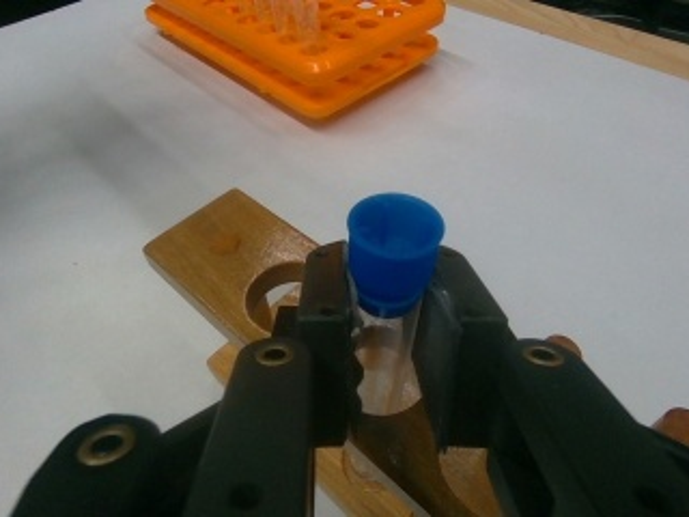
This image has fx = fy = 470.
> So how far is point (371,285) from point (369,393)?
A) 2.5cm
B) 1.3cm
A
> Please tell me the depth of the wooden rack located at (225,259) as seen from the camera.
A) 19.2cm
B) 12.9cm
B
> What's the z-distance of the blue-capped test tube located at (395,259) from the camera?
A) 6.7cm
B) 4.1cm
A
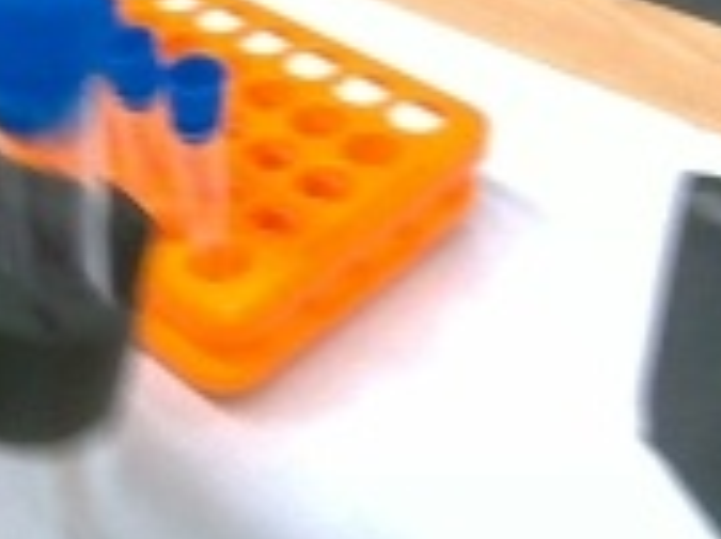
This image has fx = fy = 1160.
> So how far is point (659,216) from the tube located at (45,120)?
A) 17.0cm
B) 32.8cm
B
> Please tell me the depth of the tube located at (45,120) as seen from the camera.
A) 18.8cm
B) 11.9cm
B
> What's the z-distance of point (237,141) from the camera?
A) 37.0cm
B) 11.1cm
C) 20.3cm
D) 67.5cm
A
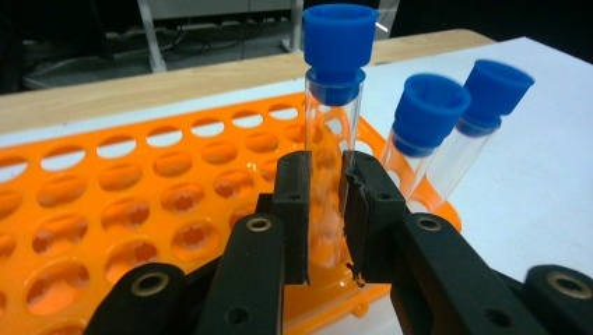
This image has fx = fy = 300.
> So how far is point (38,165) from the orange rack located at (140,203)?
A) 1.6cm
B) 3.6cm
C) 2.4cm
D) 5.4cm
D
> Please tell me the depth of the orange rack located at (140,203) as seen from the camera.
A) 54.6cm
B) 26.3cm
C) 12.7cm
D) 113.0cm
C
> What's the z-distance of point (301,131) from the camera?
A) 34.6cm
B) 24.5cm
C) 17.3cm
C
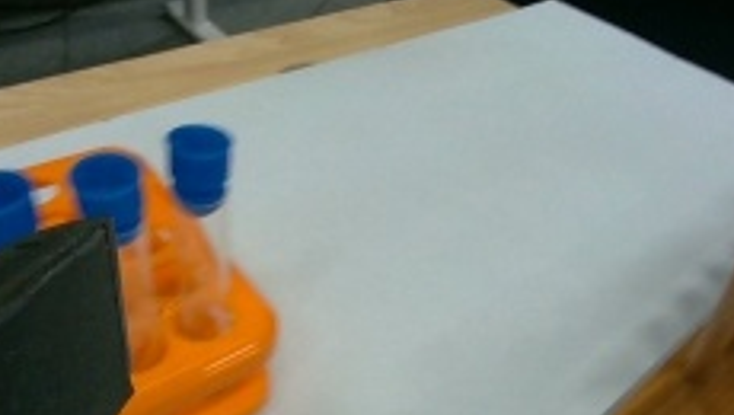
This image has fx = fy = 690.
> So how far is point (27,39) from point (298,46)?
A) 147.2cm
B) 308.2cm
A
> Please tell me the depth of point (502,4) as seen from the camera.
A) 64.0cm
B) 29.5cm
A
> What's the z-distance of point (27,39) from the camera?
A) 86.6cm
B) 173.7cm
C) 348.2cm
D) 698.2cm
B
